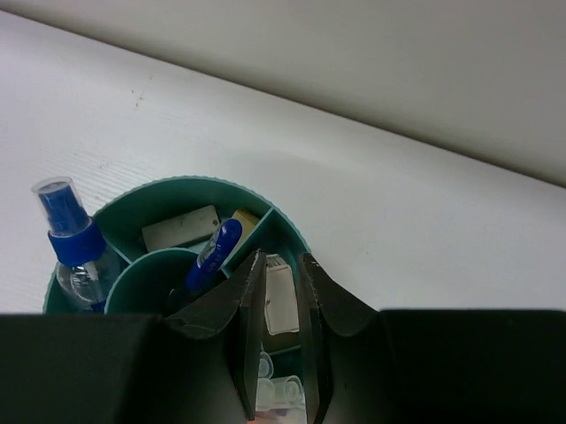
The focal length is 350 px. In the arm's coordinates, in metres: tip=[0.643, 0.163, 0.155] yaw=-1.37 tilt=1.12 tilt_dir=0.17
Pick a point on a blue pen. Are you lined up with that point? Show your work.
Blue pen: at (225, 238)
Spot straight below the gripper: (273, 281)
Gap right in the picture ≈ -0.025 m
Gap up in the picture ≈ 0.011 m
Picture right, in the arm's axes = (cos(yaw), sin(yaw)) = (cos(-1.37), sin(-1.37)) = (0.199, -0.980)
Picture up, in the arm's axes = (-sin(yaw), cos(yaw)) = (0.980, 0.199)
Move = gap right · picture right + gap up · picture up = -0.025 · (0.199, -0.980) + 0.011 · (0.980, 0.199) = (0.006, 0.027) m
Goal = tip + move = (0.643, 0.163) + (0.006, 0.027) = (0.649, 0.190) m
Distance to move = √(0.006² + 0.027²) = 0.028 m
Lined up (within 0.02 m)? 0.028 ≥ 0.02, so no
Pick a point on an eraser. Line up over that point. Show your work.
Eraser: at (187, 229)
Spot straight below the gripper: (273, 281)
Gap right in the picture ≈ -0.060 m
Gap up in the picture ≈ 0.032 m
Picture right, in the arm's axes = (cos(yaw), sin(yaw)) = (cos(-1.37), sin(-1.37)) = (0.199, -0.980)
Picture up, in the arm's axes = (-sin(yaw), cos(yaw)) = (0.980, 0.199)
Move = gap right · picture right + gap up · picture up = -0.060 · (0.199, -0.980) + 0.032 · (0.980, 0.199) = (0.019, 0.065) m
Goal = tip + move = (0.643, 0.163) + (0.019, 0.065) = (0.662, 0.228) m
Distance to move = √(0.019² + 0.065²) = 0.068 m
Lined up before the move (within 0.02 m)? 0.068 ≥ 0.02, so no
